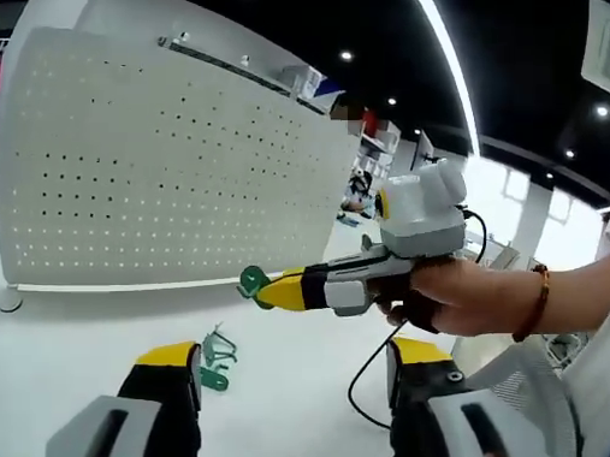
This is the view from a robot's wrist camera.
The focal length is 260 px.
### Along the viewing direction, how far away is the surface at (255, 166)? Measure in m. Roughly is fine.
approx. 0.43 meters

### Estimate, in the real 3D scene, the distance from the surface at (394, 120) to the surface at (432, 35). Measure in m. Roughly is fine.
approx. 3.01 meters

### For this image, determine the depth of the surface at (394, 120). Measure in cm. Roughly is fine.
approx. 505 centimeters

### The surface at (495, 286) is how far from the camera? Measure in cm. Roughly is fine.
approx. 16 centimeters

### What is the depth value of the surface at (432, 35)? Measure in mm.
approx. 2074 millimeters

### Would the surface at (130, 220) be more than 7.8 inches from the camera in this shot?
yep

